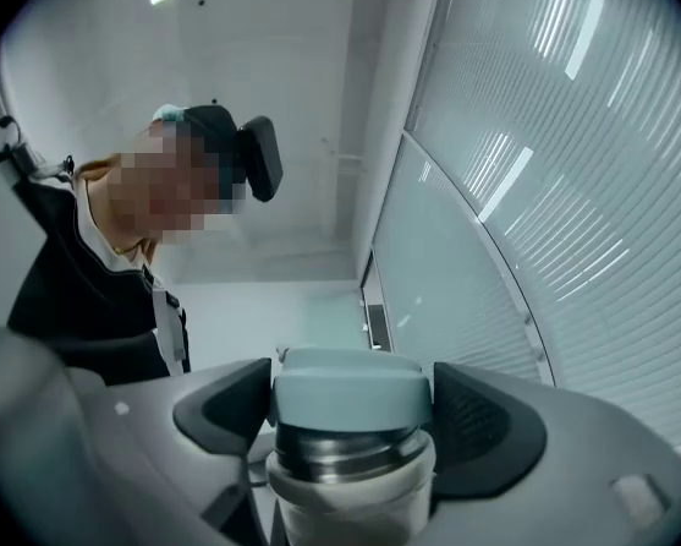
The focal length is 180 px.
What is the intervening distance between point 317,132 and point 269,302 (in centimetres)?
226.9

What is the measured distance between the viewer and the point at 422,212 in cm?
90.1

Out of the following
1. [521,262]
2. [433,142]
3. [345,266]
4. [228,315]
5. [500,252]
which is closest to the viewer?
[521,262]

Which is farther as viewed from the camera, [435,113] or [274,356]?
[274,356]

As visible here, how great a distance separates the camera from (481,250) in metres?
0.518

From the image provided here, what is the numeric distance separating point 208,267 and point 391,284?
9.834 ft

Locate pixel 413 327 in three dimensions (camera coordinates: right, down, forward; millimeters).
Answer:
(440, 330, 1042)

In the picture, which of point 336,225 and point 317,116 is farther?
point 336,225

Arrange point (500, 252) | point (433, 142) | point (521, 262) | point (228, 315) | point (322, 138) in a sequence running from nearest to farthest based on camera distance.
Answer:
point (521, 262), point (500, 252), point (433, 142), point (322, 138), point (228, 315)

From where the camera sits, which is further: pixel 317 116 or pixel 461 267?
pixel 317 116

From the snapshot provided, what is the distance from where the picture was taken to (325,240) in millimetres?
3246

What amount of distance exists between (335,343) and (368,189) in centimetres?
190.1

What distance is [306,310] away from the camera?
2508mm

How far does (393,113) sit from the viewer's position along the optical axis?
3.617 feet

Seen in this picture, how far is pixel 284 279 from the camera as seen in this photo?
2.771 metres

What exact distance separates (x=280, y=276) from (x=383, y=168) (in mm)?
2100

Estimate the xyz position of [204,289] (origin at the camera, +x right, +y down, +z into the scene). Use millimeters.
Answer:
(-2135, 257, 2578)

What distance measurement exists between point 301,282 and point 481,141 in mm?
2594

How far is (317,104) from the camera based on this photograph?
1.579 meters

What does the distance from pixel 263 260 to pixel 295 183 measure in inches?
52.21

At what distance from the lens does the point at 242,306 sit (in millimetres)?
2476

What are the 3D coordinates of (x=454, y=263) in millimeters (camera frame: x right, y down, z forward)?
(457, -37, 669)

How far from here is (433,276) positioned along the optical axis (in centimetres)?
83.1
